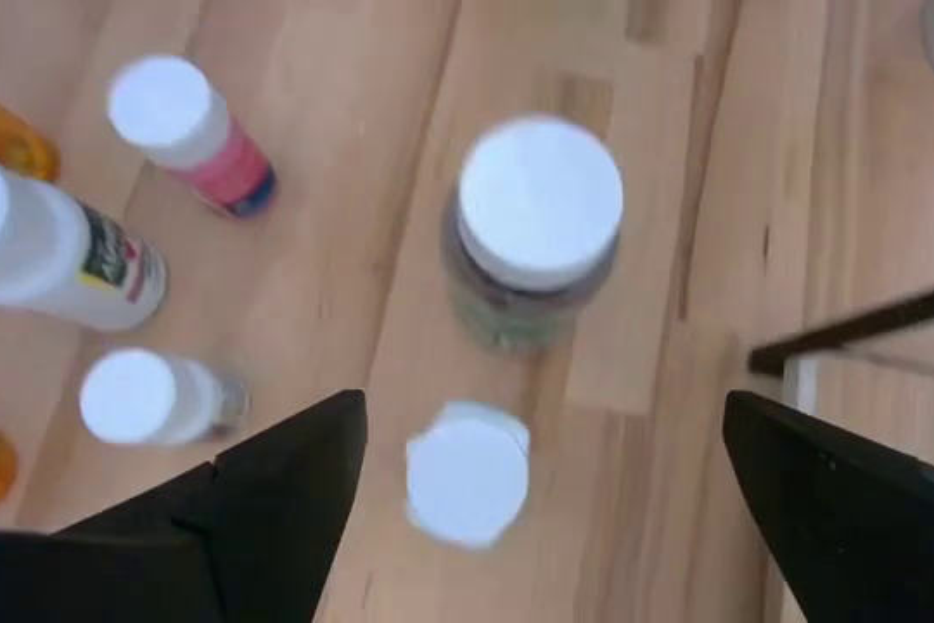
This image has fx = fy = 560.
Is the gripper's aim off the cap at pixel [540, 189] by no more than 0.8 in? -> no
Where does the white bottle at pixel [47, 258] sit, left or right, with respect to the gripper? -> Left, that's it.
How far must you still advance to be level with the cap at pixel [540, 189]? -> Estimated 7.3 cm.
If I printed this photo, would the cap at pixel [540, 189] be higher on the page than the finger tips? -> Yes.
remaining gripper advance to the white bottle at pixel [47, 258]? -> 9.9 cm from the fingertips.
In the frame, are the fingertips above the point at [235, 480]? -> Yes.
